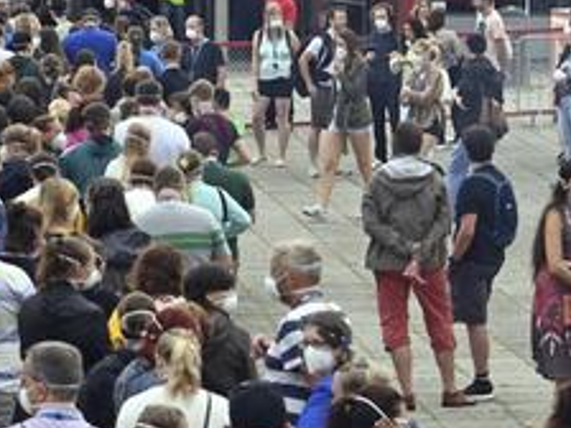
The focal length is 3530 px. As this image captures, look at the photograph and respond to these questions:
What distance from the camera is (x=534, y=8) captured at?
2091 inches

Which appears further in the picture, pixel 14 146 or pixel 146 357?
pixel 14 146

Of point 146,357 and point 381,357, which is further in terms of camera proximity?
point 381,357

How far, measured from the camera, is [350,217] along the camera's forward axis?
29.5 m

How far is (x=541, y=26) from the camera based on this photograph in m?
44.7

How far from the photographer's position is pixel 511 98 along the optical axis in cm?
4072

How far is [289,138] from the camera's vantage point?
34875mm

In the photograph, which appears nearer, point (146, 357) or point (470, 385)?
point (146, 357)

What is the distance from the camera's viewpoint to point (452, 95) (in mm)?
31408

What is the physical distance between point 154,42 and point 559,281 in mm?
14710

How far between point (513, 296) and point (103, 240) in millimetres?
8936

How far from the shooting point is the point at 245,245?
27.5 meters

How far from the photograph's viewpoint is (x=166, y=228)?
17456 millimetres

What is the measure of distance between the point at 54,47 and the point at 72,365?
1945cm

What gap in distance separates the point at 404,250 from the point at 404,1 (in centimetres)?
3160

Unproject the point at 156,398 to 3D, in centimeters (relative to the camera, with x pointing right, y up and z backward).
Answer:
(-42, -60, -1147)

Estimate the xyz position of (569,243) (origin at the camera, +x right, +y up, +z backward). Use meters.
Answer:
(1.45, -0.15, -17.99)

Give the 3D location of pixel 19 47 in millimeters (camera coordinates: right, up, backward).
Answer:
(-2249, 1412, -29924)

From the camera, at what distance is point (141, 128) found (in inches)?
754

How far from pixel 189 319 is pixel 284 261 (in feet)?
6.50

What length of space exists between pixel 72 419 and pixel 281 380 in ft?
4.56
